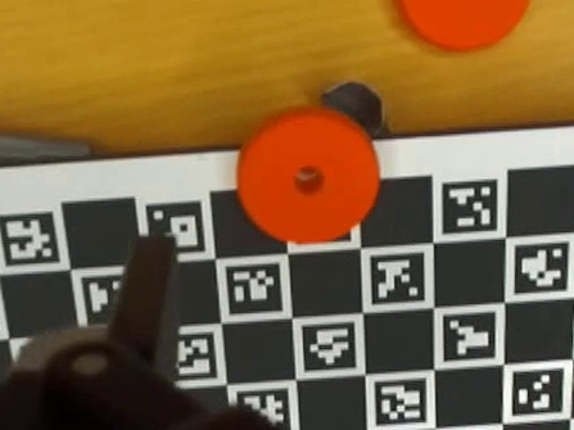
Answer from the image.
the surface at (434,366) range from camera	10.9 in.
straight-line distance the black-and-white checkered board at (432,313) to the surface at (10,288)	4.6 in.
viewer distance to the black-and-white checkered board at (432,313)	10.7 in.
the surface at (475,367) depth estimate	11.0 in.
